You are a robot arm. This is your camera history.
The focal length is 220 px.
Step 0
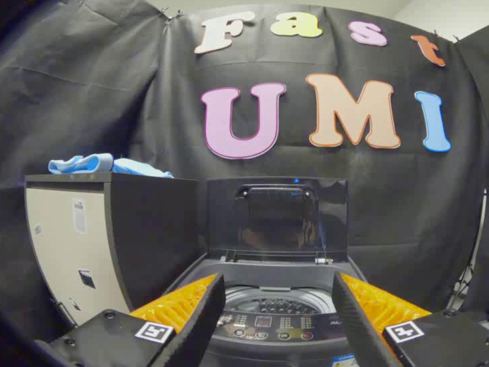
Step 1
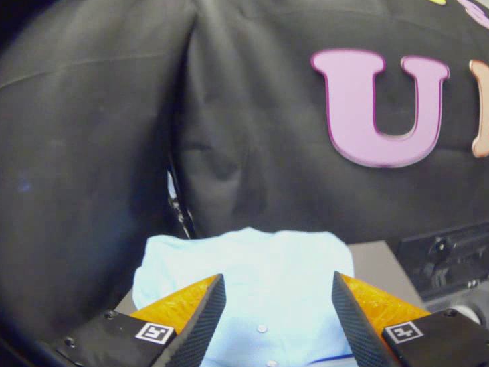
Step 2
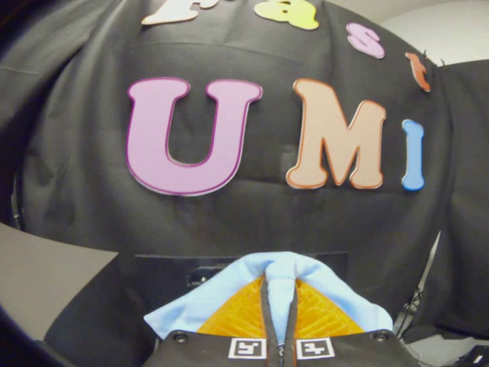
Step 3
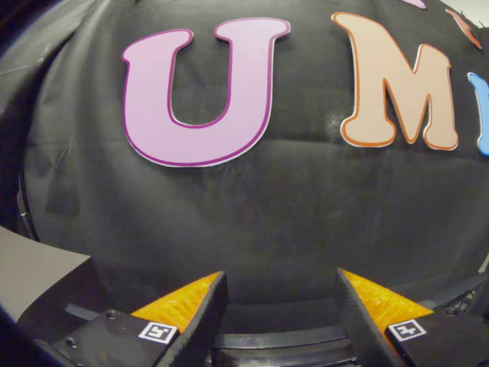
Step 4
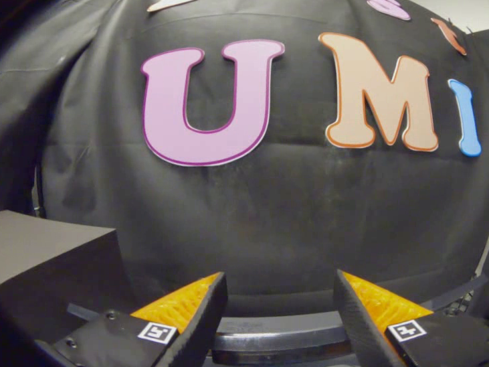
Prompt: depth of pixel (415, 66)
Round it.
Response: Looks like 0.37 metres.

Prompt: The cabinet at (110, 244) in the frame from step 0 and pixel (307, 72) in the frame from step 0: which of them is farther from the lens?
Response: Pixel (307, 72) in the frame from step 0.

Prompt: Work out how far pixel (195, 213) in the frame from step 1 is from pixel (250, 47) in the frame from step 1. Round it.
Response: Close to 0.47 metres.

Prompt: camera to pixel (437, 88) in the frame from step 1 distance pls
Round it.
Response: Looks like 0.31 metres.

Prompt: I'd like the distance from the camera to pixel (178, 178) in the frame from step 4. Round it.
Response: 0.43 metres.

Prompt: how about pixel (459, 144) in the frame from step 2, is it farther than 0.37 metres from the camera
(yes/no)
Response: yes

